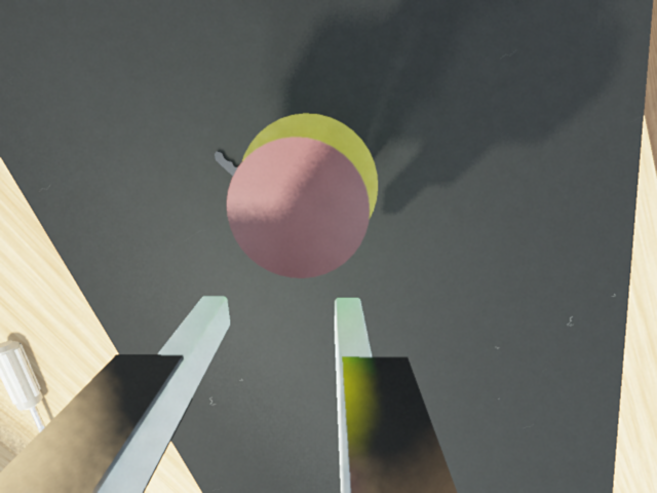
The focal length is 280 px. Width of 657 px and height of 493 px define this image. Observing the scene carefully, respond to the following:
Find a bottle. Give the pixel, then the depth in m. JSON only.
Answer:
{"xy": [303, 196], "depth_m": 0.059}

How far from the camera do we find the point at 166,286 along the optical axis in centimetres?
21.0

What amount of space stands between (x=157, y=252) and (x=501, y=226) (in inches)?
9.57

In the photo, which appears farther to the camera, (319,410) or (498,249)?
(319,410)

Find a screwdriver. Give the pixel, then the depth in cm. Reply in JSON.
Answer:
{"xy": [21, 379], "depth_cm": 22.3}

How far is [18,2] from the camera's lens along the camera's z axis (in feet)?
0.51

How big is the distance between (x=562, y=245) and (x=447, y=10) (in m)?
0.17

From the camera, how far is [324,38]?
0.16 metres

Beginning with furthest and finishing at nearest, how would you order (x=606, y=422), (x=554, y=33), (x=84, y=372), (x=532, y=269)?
1. (x=606, y=422)
2. (x=84, y=372)
3. (x=532, y=269)
4. (x=554, y=33)

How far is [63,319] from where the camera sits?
0.22 metres

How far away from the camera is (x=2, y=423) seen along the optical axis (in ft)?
0.83

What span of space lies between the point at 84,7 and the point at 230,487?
38.9cm

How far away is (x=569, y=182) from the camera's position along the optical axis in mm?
190

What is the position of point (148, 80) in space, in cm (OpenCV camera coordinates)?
(-10.7, -9.8, 16.8)

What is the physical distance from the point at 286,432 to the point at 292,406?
0.104 feet

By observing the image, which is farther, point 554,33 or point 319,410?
point 319,410

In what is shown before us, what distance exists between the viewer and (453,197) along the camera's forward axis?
19.2 centimetres

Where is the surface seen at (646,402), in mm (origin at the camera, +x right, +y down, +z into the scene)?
(286, 140, 255)

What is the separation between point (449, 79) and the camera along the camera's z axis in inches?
6.69
